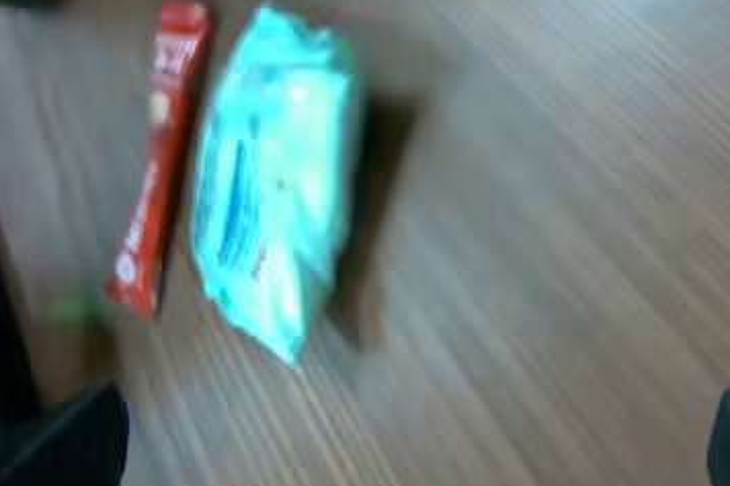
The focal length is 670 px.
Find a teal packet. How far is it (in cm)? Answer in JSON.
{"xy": [281, 138], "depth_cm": 24.3}
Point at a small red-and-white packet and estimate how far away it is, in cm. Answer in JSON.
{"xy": [185, 17], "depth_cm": 32.0}
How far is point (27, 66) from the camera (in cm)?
45.0
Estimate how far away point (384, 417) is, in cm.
24.1
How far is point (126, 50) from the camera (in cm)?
36.9
